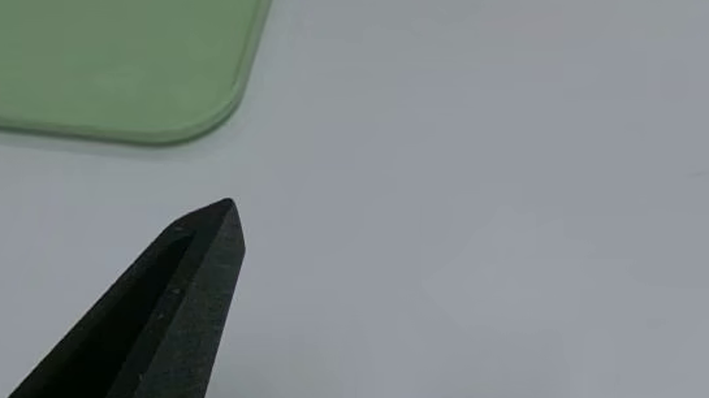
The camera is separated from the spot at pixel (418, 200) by 35 cm.
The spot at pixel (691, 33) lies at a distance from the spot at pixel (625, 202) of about 11 cm.
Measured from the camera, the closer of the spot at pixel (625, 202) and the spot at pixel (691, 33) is the spot at pixel (625, 202).
